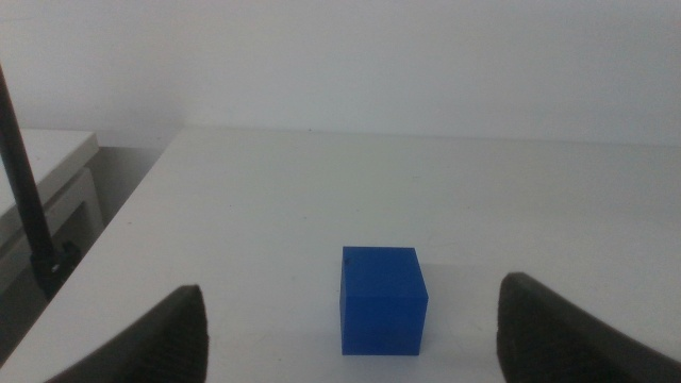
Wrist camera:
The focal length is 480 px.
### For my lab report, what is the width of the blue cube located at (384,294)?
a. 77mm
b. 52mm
b. 52mm

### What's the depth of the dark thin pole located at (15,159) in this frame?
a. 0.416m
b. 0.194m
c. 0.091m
a. 0.416m

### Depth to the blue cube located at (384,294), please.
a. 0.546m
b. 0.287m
b. 0.287m

